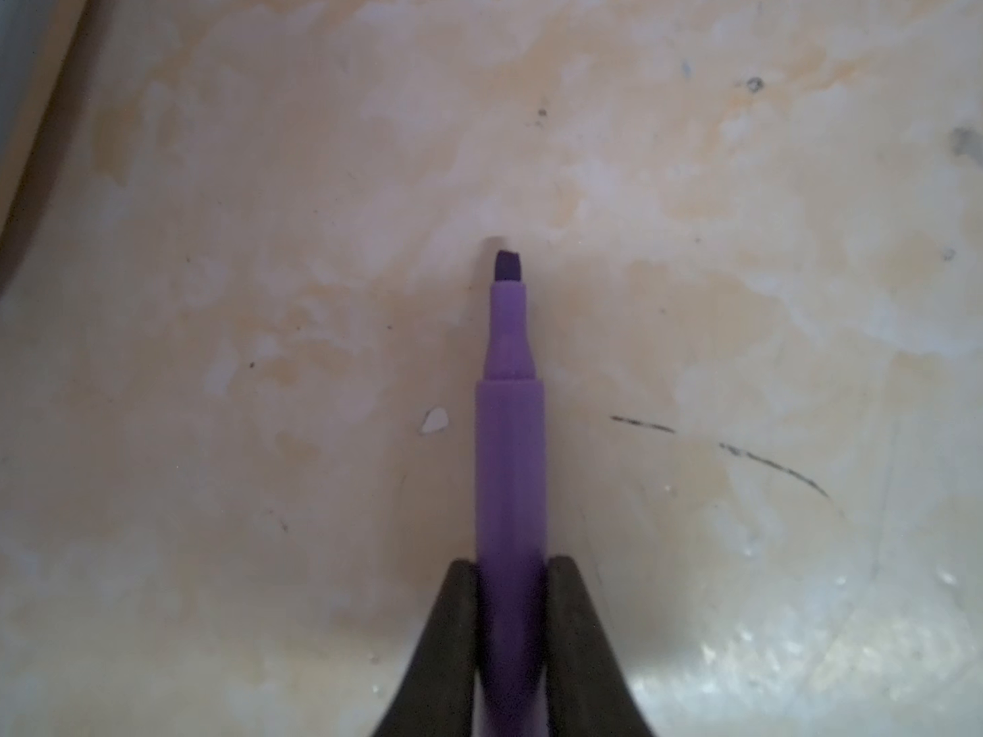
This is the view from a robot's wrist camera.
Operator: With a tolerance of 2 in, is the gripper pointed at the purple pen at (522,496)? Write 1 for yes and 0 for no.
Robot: 1
